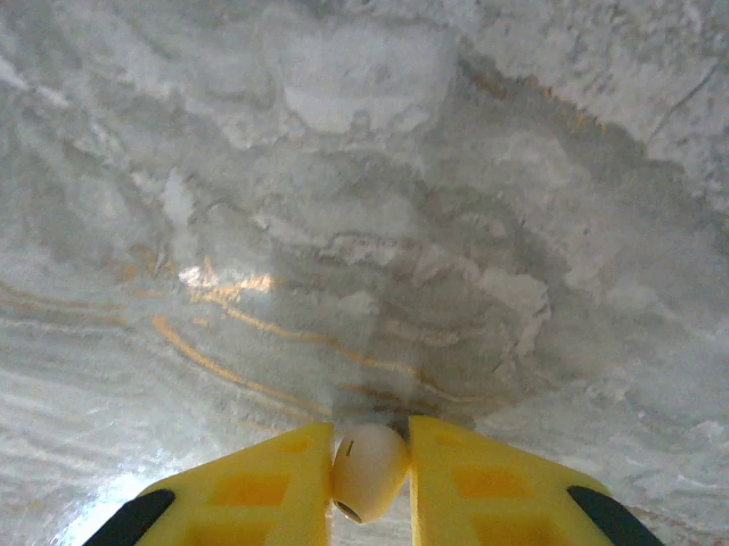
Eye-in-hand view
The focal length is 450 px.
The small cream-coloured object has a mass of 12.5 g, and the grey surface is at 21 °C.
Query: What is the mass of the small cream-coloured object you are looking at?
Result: The small cream-coloured object has a mass of 12.5 g.
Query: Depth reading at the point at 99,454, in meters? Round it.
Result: 0.11
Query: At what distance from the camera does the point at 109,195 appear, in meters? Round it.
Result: 0.08
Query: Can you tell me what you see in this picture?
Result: I see my yellow gripper fingers around a small, rounded, cream-coloured object, above a grey marble-like surface with golden-brown streaks.
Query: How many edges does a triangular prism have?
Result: A triangular prism has nine edges.
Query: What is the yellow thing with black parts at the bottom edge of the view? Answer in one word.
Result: Gripper
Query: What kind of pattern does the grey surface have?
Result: It has a wavy, marble-like pattern with some golden-brown veins.
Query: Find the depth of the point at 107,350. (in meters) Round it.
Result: 0.09
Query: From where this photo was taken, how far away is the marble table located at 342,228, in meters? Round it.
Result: 0.07
